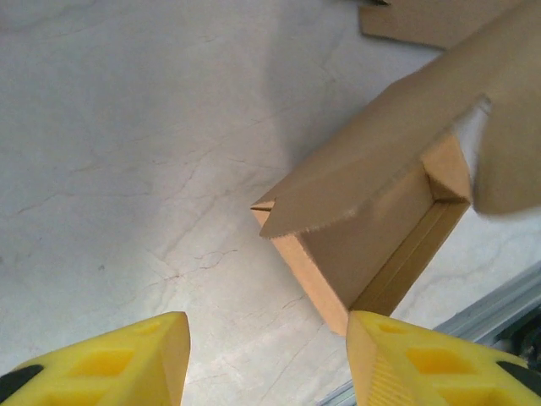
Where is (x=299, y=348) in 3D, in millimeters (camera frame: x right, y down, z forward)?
(30, 127, 290)

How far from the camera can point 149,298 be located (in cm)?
24.7

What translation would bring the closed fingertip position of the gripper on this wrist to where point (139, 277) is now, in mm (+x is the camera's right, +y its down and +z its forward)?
(-94, 20, 153)

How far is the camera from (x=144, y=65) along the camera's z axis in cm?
26.1

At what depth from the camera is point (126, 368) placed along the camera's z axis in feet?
0.208

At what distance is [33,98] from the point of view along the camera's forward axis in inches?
9.05

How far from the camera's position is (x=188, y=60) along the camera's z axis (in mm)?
275

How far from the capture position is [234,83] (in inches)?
11.39

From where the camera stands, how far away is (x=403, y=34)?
36.2 centimetres

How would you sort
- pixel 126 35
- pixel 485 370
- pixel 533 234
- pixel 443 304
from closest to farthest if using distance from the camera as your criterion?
pixel 485 370 < pixel 126 35 < pixel 443 304 < pixel 533 234

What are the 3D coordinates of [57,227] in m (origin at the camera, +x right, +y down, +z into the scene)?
(-0.144, 0.016, 0.229)

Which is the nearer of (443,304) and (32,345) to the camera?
(32,345)

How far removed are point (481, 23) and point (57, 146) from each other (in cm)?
49.7

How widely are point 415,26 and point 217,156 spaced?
0.915 ft

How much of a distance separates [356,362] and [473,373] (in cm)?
3.2

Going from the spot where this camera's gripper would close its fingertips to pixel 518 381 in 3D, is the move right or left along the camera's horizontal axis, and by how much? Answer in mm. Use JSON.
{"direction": "right", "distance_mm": 43}

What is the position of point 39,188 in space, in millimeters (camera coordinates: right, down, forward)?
(-156, -11, 226)

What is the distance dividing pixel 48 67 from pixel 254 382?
0.946 ft

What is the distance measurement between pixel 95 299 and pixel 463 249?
0.379m

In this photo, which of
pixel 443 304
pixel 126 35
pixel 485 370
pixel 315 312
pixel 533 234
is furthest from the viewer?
pixel 533 234

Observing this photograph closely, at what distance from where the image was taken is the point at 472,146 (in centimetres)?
40.0

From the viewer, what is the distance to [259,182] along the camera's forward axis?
29.0 cm

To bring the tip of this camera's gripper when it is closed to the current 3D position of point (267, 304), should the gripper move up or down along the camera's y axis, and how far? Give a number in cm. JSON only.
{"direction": "down", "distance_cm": 5.0}

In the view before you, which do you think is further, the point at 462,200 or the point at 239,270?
the point at 462,200

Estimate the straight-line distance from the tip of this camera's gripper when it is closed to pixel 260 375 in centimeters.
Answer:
21.1

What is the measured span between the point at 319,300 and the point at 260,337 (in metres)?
0.058
